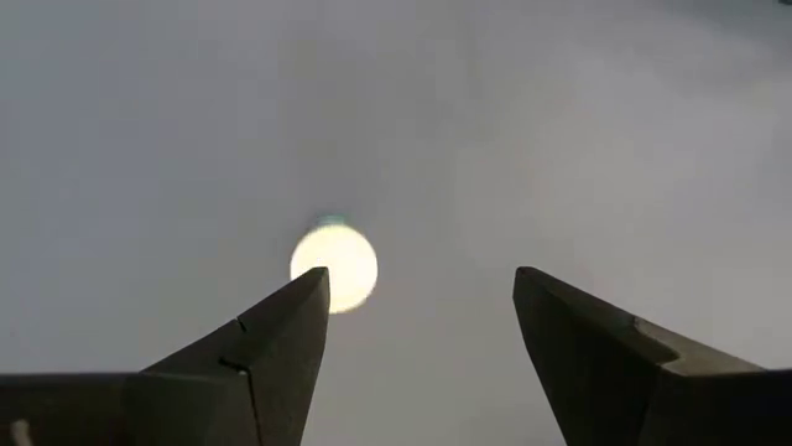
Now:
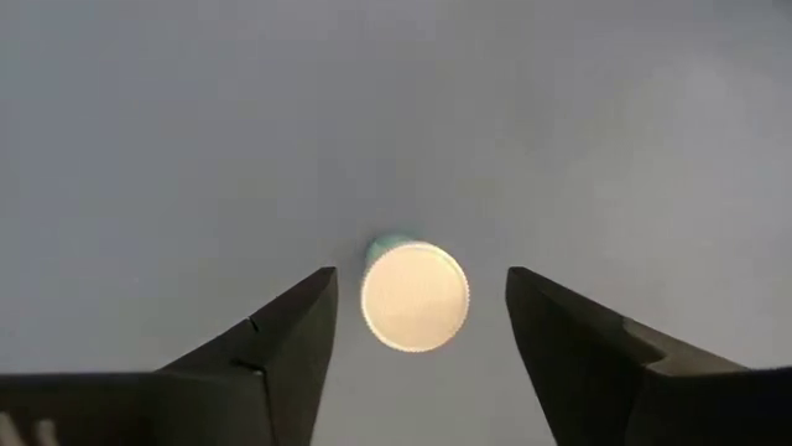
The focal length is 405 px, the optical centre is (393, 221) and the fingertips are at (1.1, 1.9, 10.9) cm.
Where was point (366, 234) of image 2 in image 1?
[308, 218]
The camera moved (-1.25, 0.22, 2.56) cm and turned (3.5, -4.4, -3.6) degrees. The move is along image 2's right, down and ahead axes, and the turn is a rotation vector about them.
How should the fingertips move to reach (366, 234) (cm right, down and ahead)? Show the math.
Match in image 1: (308, 218)
Lens distortion: small
With the camera's turn undone = (308, 218) rotated by (-3.5, 4.4, 3.6) degrees = (340, 238)
Disparity in x = 340 - 366 = -26 px
Pixels from centre = 340 - 393 = -53 px
Depth = (focal length × move right - pixels from centre × move ahead) / disparity = (405 × (-1.25) - (-53) × 2.56) / (-26) = (-506.25 - (-135.68)) / (-26) = -370.57 / (-26) = 14.3 cm
Right of the camera = (x - centre x) × depth / focal length = (366 - 393) × 14.3 / 405 = -1.0 cm
Down from the camera = (y - centre y) × depth / focal length = (234 - 221) × 14.3 / 405 = 0.5 cm
From the fingertips = (right, down, depth) - fingertips = (-1.0, 0.5, 14.3) - (1.1, 1.9, 10.9) = (-2.1, -1.4, 3.4) cm
Would the fingertips close on that exact spot? no
